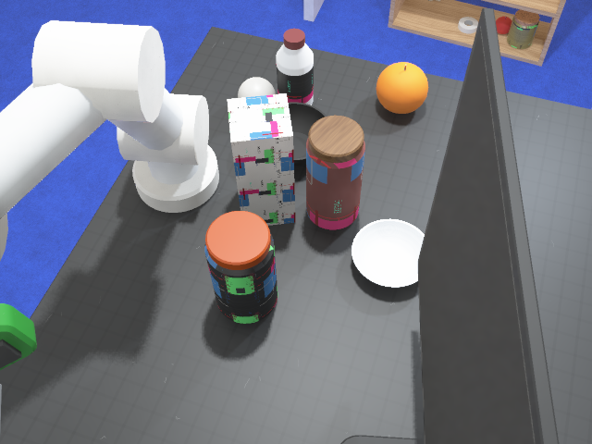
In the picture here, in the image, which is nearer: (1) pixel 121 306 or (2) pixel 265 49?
(1) pixel 121 306

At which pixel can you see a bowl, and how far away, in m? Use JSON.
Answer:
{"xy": [388, 252], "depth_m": 0.876}

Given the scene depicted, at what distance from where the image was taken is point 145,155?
0.85 metres

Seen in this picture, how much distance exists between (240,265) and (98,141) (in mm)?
1637

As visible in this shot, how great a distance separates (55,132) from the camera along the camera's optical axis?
23.75 inches

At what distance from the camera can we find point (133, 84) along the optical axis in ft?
1.95

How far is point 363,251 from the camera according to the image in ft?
2.86

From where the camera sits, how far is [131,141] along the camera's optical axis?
831 millimetres

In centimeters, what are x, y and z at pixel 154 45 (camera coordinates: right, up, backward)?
(-13.3, 16.5, -63.3)

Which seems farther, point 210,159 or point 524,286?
point 210,159

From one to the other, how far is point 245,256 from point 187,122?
0.20m

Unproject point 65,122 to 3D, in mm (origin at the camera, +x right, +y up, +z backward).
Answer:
(-207, 89, -604)

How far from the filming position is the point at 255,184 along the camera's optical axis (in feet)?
2.73

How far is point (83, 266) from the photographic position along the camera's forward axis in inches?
34.50

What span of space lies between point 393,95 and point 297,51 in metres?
0.15

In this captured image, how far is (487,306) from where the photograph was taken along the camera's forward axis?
412mm

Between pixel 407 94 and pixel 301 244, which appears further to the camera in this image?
pixel 407 94

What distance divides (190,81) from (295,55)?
20.6cm
